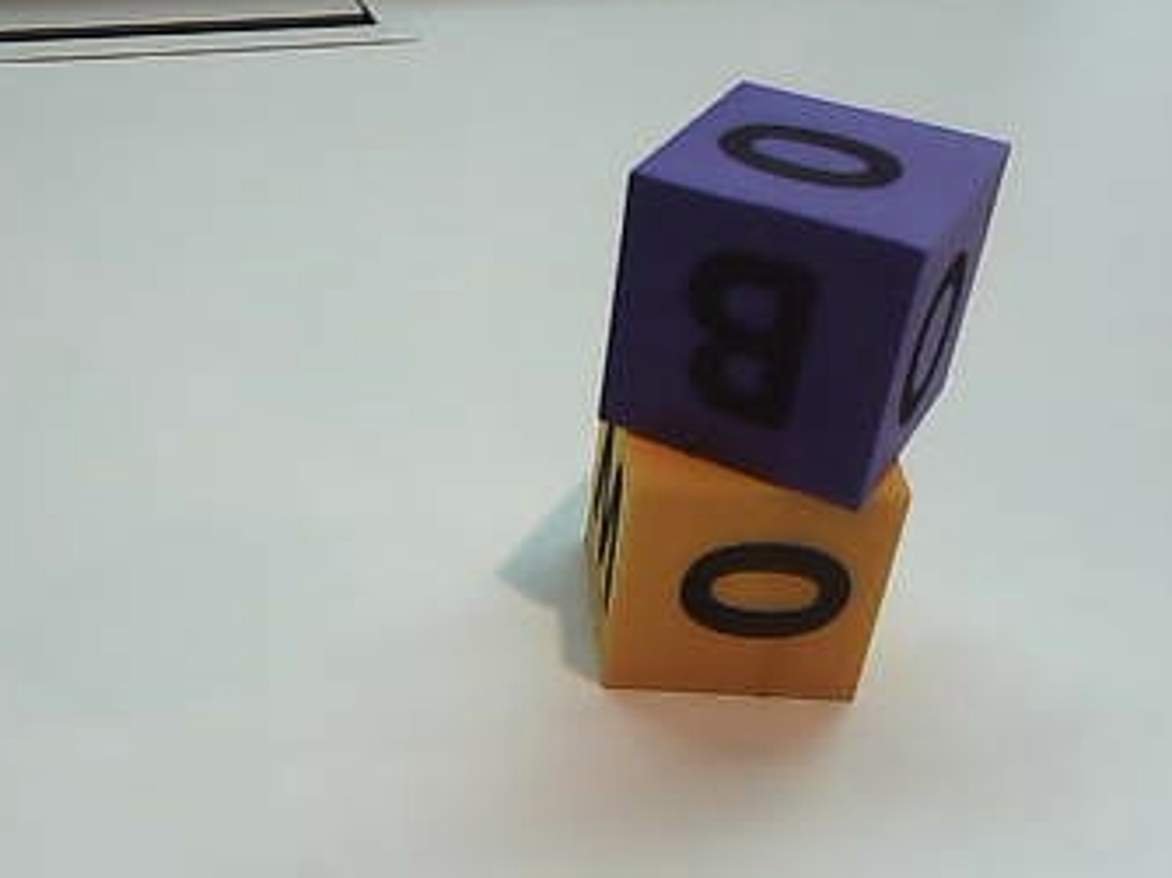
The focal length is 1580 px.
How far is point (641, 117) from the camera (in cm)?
54.3
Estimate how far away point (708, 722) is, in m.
0.304
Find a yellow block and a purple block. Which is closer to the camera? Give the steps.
Yellow block: at (732, 582), depth: about 29.4 cm
Purple block: at (802, 243), depth: about 25.7 cm
Compare the depths: 25.7 < 29.4
Closer: purple block
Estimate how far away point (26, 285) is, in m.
0.428
